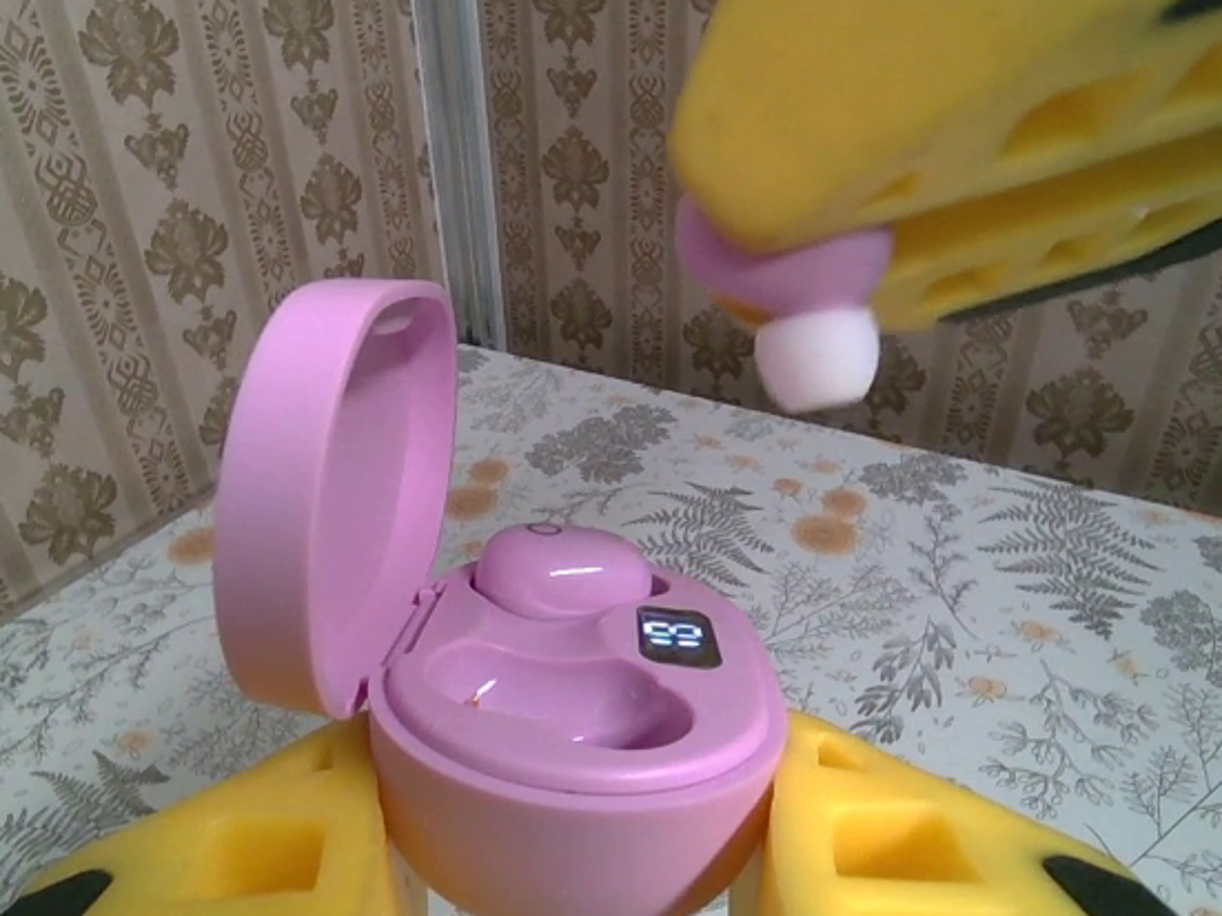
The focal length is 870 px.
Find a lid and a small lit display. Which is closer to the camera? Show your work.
Lid: pixel (318, 495), depth ≈ 6.2 cm
Small lit display: pixel (673, 633), depth ≈ 9.2 cm
Comparison: 6.2 < 9.2
Closer to the camera: lid
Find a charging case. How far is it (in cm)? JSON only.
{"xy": [575, 784], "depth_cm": 6.5}
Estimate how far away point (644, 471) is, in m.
0.63
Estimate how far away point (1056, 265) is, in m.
0.10
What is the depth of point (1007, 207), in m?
0.09
